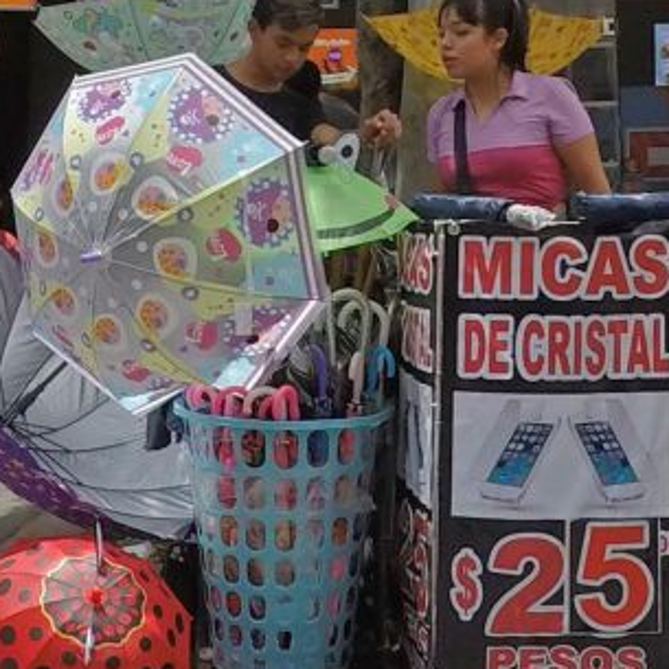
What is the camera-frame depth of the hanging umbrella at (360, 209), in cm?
375.4
